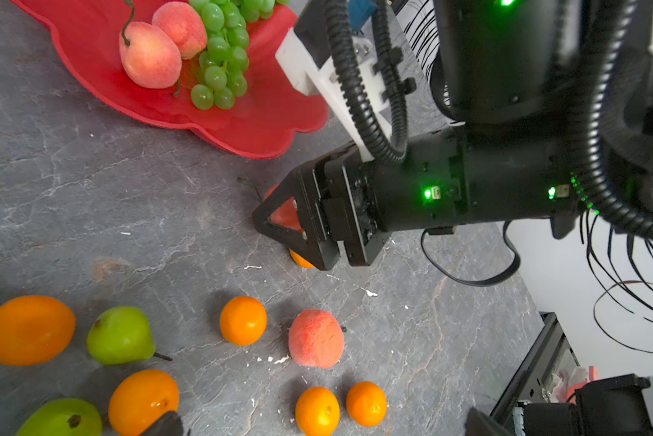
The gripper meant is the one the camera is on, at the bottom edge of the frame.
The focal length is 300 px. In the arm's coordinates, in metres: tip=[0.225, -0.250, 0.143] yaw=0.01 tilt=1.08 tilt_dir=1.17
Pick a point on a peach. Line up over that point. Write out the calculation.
Peach: at (176, 18)
Going straight down, the gripper lands at: (196, 419)
Gap right in the image ≈ -0.078 m
Gap up in the image ≈ 0.268 m
Image right, in the arm's axes = (cos(yaw), sin(yaw)) = (cos(0.01), sin(0.01)) = (1.000, 0.010)
Image up, in the arm's axes = (-sin(yaw), cos(yaw)) = (-0.010, 1.000)
Move = gap right · image right + gap up · image up = -0.078 · (1.000, 0.010) + 0.268 · (-0.010, 1.000) = (-0.081, 0.267) m
Target = tip + move = (0.225, -0.250) + (-0.081, 0.267) = (0.144, 0.017) m
Distance to move = √((-0.081)² + 0.267²) = 0.279 m
Lined up before moving (within 0.02 m)? 0.279 ≥ 0.02, so no
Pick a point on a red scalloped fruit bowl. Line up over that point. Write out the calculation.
Red scalloped fruit bowl: at (80, 7)
Going straight down, the gripper lands at: (196, 419)
Gap right in the image ≈ -0.138 m
Gap up in the image ≈ 0.259 m
Image right, in the arm's axes = (cos(yaw), sin(yaw)) = (cos(0.01), sin(0.01)) = (1.000, 0.010)
Image up, in the arm's axes = (-sin(yaw), cos(yaw)) = (-0.010, 1.000)
Move = gap right · image right + gap up · image up = -0.138 · (1.000, 0.010) + 0.259 · (-0.010, 1.000) = (-0.141, 0.258) m
Target = tip + move = (0.225, -0.250) + (-0.141, 0.258) = (0.084, 0.008) m
Distance to move = √((-0.141)² + 0.258²) = 0.294 m
Lined up before moving (within 0.02 m)? 0.294 ≥ 0.02, so no
